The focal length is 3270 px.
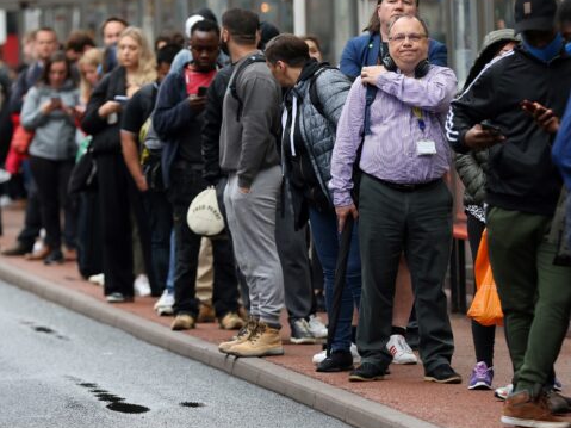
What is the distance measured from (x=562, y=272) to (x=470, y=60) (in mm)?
10544

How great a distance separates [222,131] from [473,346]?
2.20 m

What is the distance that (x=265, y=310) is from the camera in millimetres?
19499

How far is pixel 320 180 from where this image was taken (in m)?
18.1

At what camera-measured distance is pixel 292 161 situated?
60.3 feet

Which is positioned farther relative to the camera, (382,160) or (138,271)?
(138,271)

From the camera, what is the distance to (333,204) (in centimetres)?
1778

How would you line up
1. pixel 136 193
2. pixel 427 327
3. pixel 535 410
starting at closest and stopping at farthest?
pixel 535 410 < pixel 427 327 < pixel 136 193

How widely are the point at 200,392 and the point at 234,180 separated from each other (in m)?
1.82

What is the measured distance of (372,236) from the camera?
1681cm

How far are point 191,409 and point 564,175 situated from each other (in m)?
4.37

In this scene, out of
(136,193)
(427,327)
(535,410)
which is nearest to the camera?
(535,410)

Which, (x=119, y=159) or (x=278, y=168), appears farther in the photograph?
(x=119, y=159)

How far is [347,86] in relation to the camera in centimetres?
1784

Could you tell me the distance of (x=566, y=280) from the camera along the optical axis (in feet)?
47.6

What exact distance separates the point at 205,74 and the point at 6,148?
39.3ft

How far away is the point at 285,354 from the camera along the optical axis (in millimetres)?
19660

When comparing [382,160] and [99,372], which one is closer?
[382,160]

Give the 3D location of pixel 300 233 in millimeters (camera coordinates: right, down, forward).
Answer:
(98, 120, 20659)

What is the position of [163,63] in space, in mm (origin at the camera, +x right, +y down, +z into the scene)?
(-884, -1092, 23802)

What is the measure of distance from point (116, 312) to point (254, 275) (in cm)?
474

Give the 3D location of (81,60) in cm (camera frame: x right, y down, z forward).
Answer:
(-174, -131, 2791)

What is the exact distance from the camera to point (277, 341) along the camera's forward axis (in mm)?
19540
